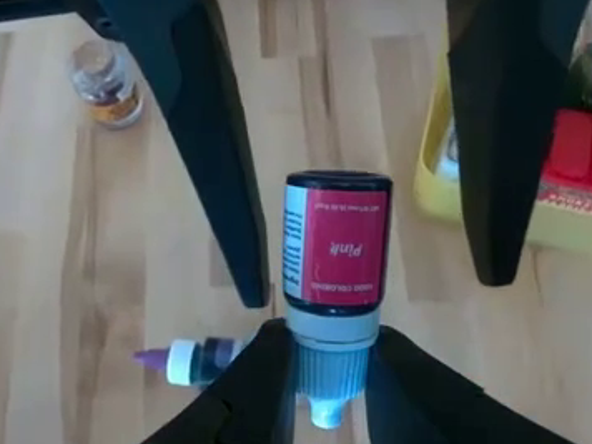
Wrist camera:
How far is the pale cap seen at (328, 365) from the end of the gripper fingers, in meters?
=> 0.016 m.
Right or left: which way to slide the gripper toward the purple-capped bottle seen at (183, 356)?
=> Left.
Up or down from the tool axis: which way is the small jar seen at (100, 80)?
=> Up.
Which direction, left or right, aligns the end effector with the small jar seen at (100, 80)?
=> Left.
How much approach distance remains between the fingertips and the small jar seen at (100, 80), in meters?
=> 0.291 m.
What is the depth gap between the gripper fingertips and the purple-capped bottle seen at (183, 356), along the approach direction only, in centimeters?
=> 18.3 cm.
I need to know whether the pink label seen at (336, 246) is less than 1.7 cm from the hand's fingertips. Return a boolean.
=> False
